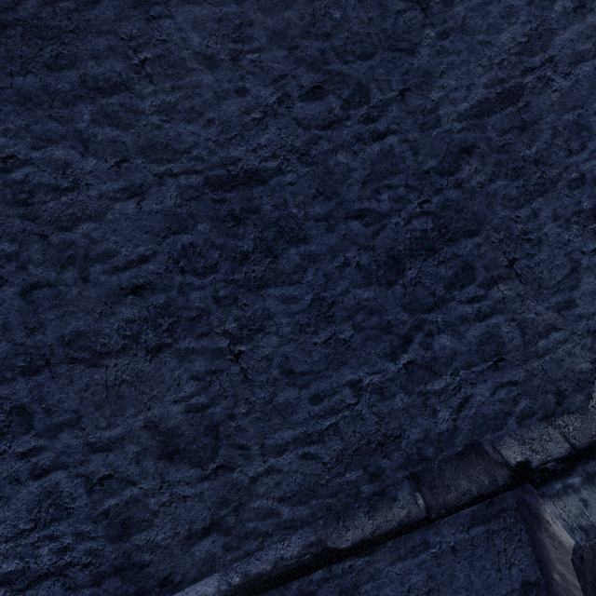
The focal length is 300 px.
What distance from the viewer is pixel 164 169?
182 centimetres

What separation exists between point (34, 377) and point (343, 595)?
220 centimetres

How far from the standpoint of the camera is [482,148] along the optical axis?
1998 mm

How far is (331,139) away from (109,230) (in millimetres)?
1494

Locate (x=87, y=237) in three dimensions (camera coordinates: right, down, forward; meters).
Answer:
(-1.23, -0.36, 1.74)

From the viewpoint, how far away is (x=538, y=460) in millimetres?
1811

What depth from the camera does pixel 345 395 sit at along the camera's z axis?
1856 millimetres

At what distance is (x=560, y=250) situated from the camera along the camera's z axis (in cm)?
198

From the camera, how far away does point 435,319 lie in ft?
6.43

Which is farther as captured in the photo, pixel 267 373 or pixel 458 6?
pixel 458 6

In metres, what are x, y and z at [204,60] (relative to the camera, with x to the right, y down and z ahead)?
(-0.60, -1.52, 1.90)

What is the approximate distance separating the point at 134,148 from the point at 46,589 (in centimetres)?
251

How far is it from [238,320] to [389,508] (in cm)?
144

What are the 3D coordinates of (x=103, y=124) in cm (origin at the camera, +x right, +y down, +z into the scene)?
(-117, -105, 180)

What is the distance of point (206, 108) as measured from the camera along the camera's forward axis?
1879 millimetres

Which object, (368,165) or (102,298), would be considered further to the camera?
(368,165)

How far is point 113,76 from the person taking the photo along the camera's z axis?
1824 millimetres

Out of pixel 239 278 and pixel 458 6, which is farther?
pixel 458 6

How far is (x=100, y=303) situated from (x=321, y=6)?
7.84 ft

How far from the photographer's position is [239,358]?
1.79m

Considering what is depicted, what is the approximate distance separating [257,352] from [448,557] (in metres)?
1.78
